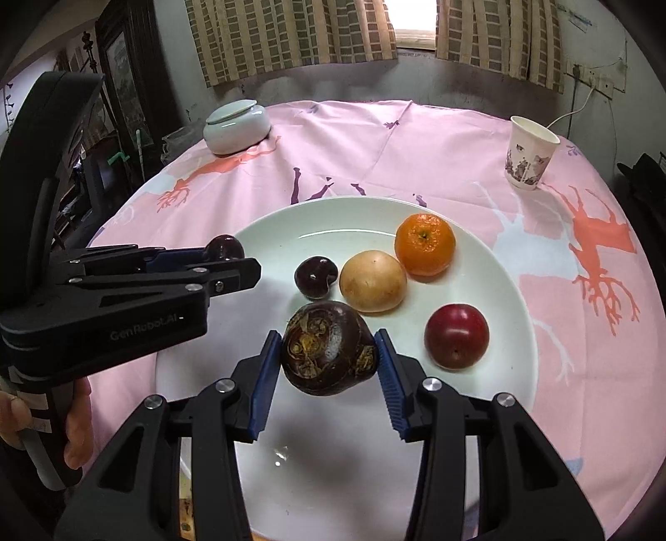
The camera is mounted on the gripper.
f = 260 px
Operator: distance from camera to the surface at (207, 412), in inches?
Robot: The surface at (207, 412) sits about 2.4 inches away.
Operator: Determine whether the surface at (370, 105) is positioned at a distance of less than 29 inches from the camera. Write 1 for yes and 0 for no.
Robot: 1
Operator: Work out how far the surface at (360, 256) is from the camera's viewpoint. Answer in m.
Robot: 0.173 metres, roughly.
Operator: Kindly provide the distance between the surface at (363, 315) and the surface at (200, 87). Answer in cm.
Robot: The distance is about 156.5 centimetres.
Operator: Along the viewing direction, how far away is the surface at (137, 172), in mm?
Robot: About 1309 millimetres from the camera.
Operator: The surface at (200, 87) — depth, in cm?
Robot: I'd estimate 102.6 centimetres.
